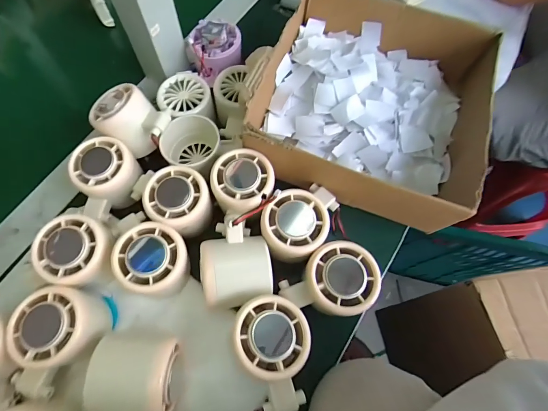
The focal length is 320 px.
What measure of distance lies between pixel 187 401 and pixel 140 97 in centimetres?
26.6

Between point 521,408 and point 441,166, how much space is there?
0.733 feet

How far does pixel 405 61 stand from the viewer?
36.2 cm

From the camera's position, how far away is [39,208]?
0.317m

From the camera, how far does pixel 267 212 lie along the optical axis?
272 mm

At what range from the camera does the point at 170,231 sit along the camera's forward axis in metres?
0.254

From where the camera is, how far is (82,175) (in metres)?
0.273

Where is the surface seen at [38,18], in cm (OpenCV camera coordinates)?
(-45.9, -36.6, 57.8)

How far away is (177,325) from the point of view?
0.906 feet

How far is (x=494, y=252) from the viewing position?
0.732 m

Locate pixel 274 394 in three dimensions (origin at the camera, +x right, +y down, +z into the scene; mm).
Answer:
(-1, 132, 233)

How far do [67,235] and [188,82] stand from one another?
0.187m

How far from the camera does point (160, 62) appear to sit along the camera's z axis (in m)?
0.327

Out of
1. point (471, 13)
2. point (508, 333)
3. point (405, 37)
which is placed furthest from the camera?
point (471, 13)

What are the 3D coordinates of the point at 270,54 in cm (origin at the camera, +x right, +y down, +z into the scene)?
(-0.4, -14.5, 30.3)

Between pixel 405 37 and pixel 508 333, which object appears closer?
pixel 508 333

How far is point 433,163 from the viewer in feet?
1.120

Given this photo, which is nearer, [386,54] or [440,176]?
[440,176]

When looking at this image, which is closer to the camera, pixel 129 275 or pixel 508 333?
pixel 129 275

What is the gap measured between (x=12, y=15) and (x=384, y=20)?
1.681ft

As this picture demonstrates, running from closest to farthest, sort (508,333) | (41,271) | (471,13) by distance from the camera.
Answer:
(41,271)
(508,333)
(471,13)

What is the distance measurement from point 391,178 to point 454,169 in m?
0.056

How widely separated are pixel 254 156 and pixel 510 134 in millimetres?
564
